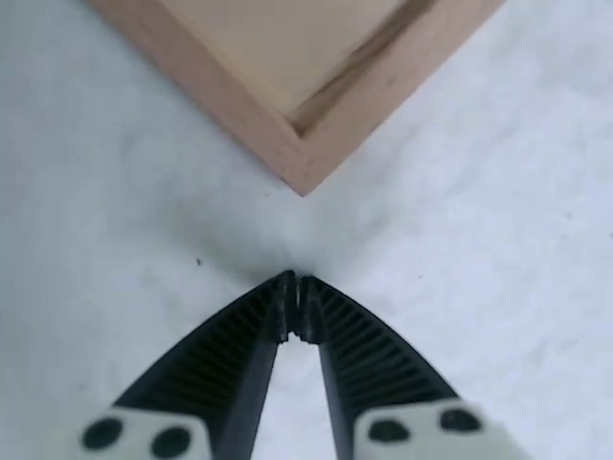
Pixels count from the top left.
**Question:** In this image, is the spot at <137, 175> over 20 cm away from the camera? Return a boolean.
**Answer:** False

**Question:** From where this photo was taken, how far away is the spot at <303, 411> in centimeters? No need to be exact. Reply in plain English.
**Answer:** The camera is separated from the spot at <303, 411> by 13 cm.

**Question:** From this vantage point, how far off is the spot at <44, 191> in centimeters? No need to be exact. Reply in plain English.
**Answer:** The photo places the spot at <44, 191> at a depth of 11 cm.

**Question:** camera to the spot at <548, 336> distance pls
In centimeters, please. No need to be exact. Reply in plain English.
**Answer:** Along the camera's viewing axis, the spot at <548, 336> is 12 cm out.

